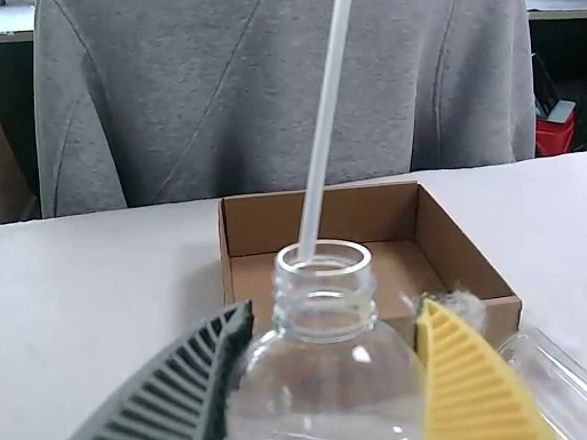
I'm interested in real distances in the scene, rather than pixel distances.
What's the straight distance from point (145, 220) over to point (151, 420)?
Answer: Roughly 16.2 inches.
How much is the distance from point (195, 82) to point (258, 225)?
Answer: Roughly 6.3 inches.
How far into the scene is point (195, 82), counting from the camera?
Answer: Roughly 18.9 inches.
What distance separates point (258, 225) from the camera?
Answer: Roughly 16.3 inches.
Which one is deeper in the image, point (145, 220) or point (350, 372)?
Answer: Point (145, 220).
what depth is point (0, 335) at
Answer: Roughly 13.8 inches.
